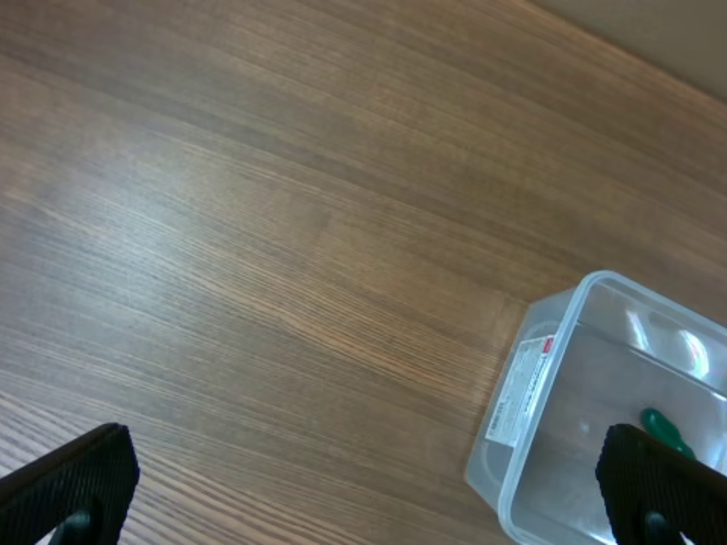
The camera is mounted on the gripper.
From the camera, how far is point column 341, row 256? No need to be exact. Don't use digits.

four hundred three millimetres

From the camera, how far is point column 632, row 421? No need to be exact. Don't use digits.

four hundred fifteen millimetres

From the camera, how far is point column 592, row 223? No need to be exact. Don't use digits.

four hundred forty-two millimetres

